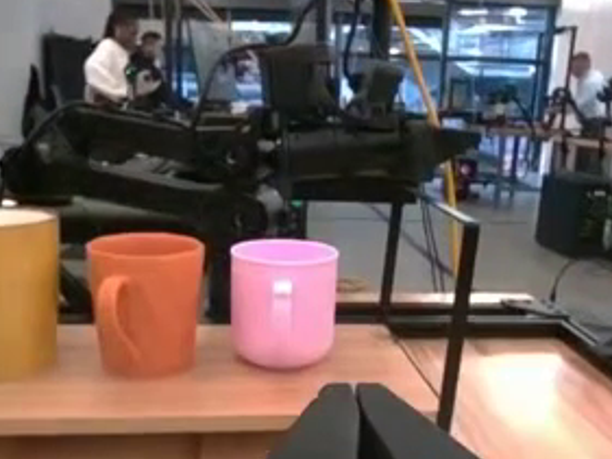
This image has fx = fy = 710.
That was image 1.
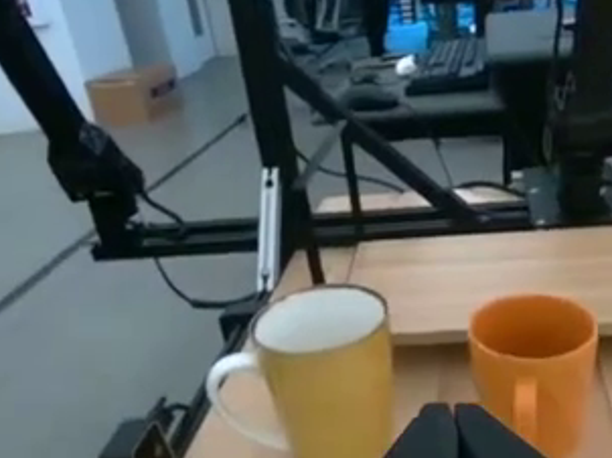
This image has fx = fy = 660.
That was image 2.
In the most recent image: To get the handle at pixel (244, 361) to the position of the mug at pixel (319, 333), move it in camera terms 1.9 inches to the right, 0.7 inches up and 0.6 inches forward.
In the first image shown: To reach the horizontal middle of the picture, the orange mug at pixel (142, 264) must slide right.
